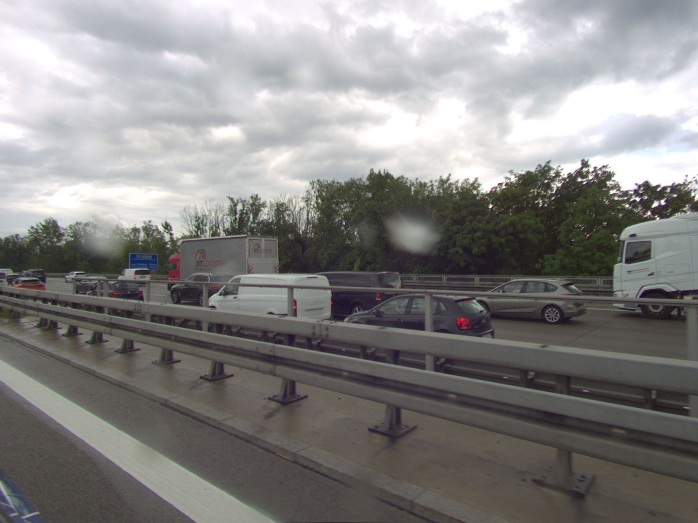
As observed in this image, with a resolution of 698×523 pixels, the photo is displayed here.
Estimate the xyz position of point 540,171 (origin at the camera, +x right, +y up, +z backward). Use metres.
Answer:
(16.77, 7.70, -38.37)

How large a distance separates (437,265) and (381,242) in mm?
5753

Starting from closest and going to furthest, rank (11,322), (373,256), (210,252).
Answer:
(11,322), (210,252), (373,256)

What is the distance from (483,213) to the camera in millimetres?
35657

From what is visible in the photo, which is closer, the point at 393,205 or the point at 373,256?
the point at 393,205

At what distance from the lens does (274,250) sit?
90.9 ft

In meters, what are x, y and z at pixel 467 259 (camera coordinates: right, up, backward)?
(9.35, 0.15, -34.43)

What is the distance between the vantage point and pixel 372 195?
147 ft

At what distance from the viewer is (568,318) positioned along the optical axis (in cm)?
1518

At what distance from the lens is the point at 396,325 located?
1033 cm

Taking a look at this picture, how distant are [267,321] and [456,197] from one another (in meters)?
33.2

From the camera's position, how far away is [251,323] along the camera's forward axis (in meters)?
14.0

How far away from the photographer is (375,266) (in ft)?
145

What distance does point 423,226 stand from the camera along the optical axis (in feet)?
127

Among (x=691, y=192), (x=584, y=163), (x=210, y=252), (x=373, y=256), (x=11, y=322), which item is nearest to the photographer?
(x=11, y=322)

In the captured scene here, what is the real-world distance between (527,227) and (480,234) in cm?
384

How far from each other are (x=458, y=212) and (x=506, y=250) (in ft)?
22.0

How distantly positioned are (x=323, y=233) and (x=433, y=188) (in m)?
36.8

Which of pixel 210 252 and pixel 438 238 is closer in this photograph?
pixel 210 252

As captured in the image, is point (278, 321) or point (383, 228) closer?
point (278, 321)

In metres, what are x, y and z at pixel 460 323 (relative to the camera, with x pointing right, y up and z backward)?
(2.37, -1.29, -9.33)

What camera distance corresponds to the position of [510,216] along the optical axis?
34.2m

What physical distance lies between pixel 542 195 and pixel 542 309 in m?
23.9
